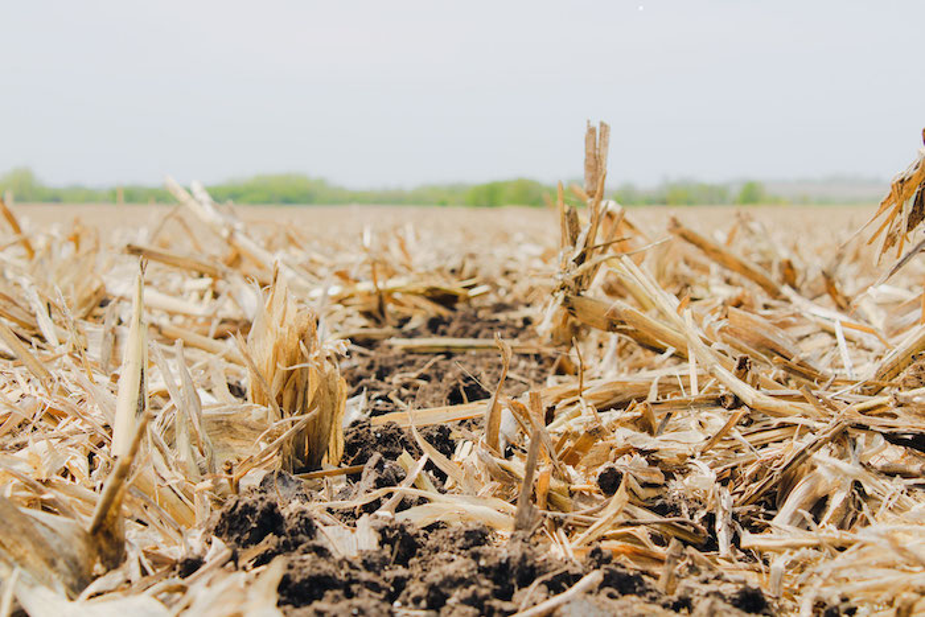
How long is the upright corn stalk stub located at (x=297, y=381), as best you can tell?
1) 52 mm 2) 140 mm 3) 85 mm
2
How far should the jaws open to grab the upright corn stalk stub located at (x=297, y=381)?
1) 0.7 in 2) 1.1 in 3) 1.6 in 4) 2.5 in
4
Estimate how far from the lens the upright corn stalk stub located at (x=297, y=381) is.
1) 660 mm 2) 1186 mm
1
